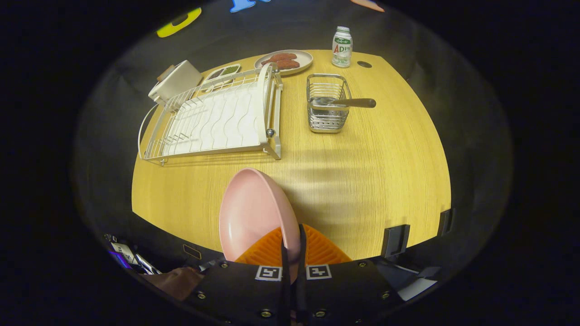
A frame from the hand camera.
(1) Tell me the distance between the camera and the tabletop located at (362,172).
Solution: About 259 millimeters.
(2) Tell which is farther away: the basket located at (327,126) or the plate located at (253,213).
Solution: The basket.
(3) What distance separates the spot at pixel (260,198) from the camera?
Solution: About 193 millimeters.
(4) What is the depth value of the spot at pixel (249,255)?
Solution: About 85 millimeters.
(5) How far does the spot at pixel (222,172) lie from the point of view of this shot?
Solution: About 299 millimeters.
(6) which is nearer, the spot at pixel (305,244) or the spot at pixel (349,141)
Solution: The spot at pixel (305,244).
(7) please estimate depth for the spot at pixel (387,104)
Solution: About 298 millimeters.
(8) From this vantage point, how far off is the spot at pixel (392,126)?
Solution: About 279 millimeters.
